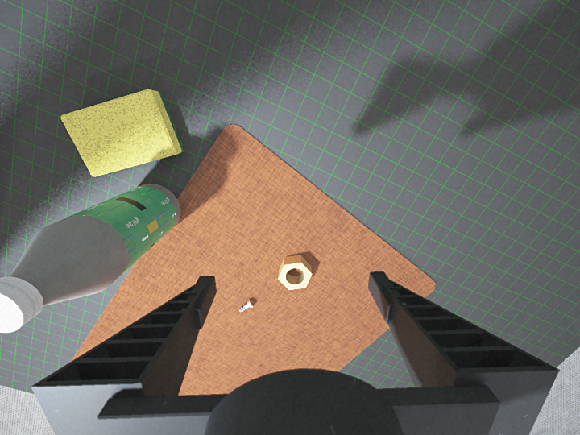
what depth is the bottle @ (85, 252) at
Roughly is fine.
Answer:
7 inches
what depth is point (344, 285) at
Roughly is fine.
Answer:
14 inches
what depth is the nut @ (295, 279) at
Roughly is fine.
Answer:
14 inches
what depth is the sponge @ (123, 132) at
Roughly is fine.
Answer:
10 inches
what depth is the bolt @ (249, 304) at
Roughly is fine.
Answer:
14 inches
what depth is point (461, 46) at
Roughly is fine.
Answer:
10 inches
Kindly provide the distance between the bolt @ (249, 304) and point (469, 226). Roughly is fine.
Answer:
12 inches
